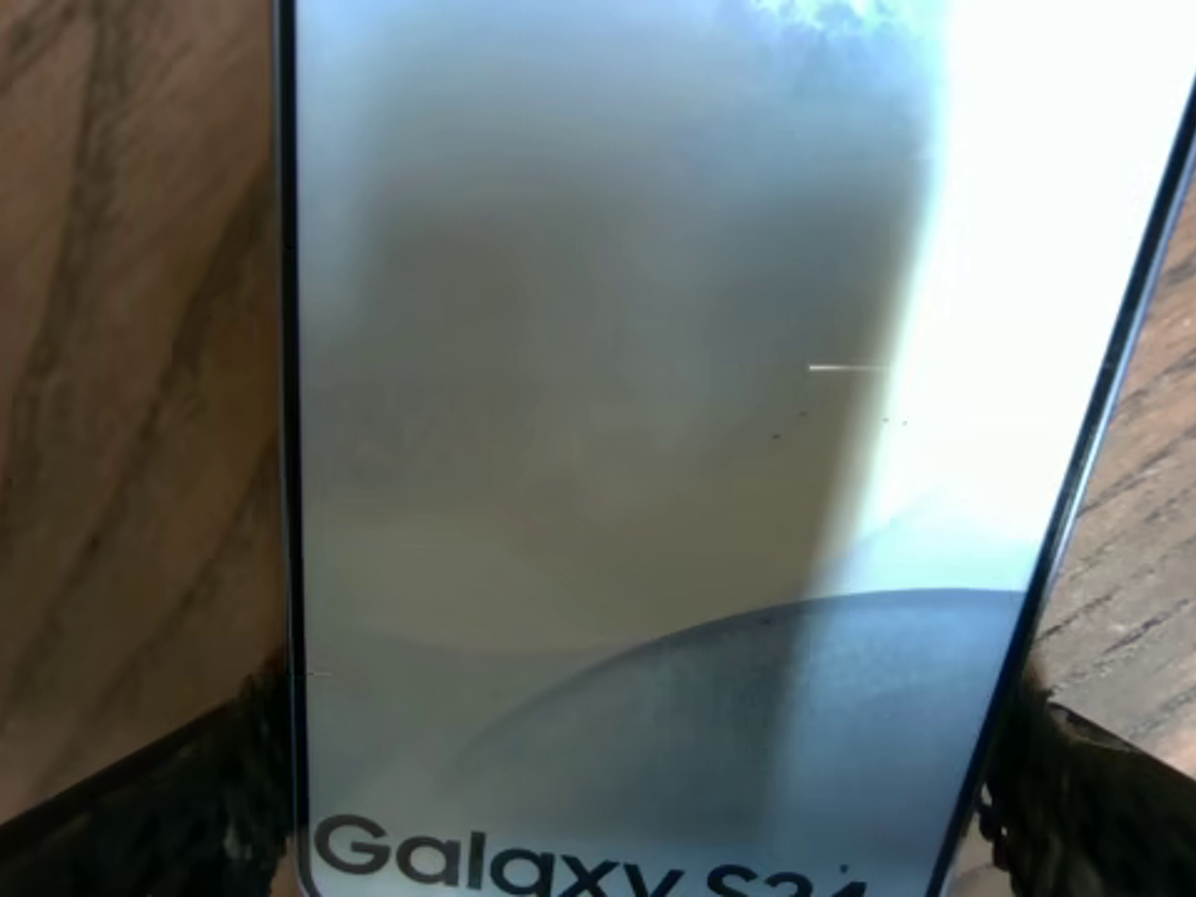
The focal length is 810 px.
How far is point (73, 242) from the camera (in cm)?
7.8
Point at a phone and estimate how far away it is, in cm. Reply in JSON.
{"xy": [726, 247], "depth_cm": 6.5}
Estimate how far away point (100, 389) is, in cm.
8.3
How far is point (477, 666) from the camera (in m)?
0.081
